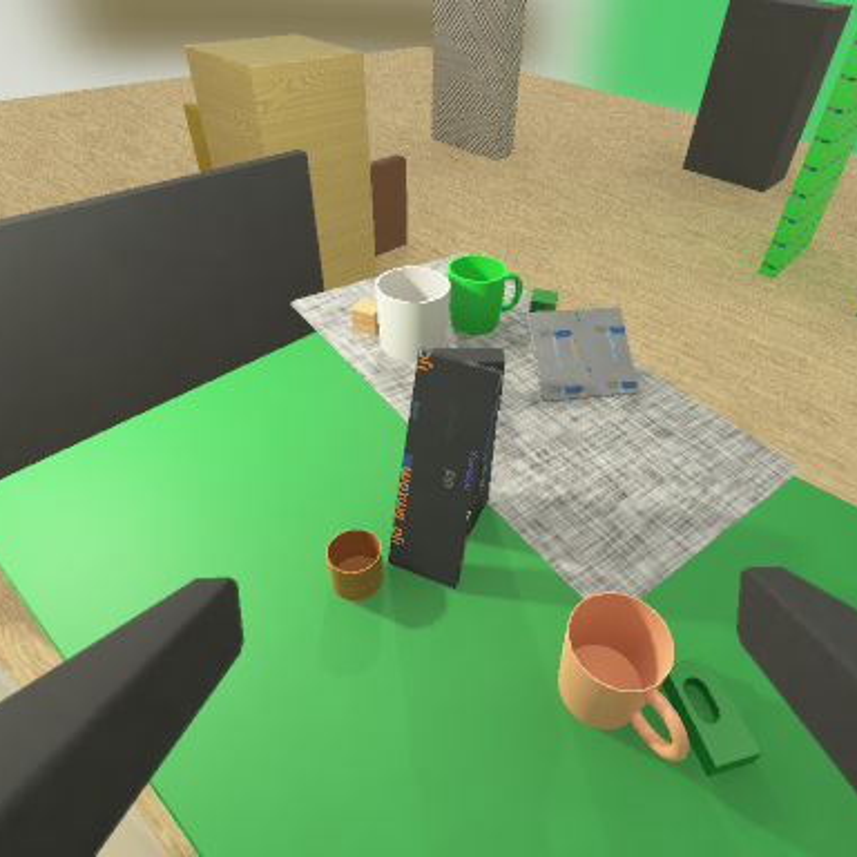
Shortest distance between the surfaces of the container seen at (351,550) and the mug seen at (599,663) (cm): 16 centimetres
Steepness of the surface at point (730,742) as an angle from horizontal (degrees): 0 degrees
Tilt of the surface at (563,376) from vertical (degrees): 57 degrees
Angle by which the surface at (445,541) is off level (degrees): 71 degrees
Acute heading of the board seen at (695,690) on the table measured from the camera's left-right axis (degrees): 79 degrees
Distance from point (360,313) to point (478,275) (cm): 18 centimetres
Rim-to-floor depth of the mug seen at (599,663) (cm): 7 centimetres
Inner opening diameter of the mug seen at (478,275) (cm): 7 centimetres
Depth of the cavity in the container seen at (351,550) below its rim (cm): 4 centimetres
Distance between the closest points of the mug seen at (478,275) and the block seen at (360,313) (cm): 9 centimetres
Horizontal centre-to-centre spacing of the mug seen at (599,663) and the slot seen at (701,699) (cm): 7 centimetres
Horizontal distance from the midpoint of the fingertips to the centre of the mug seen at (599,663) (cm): 19 centimetres
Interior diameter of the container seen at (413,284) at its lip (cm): 9 centimetres
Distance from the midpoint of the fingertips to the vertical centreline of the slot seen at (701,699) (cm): 23 centimetres
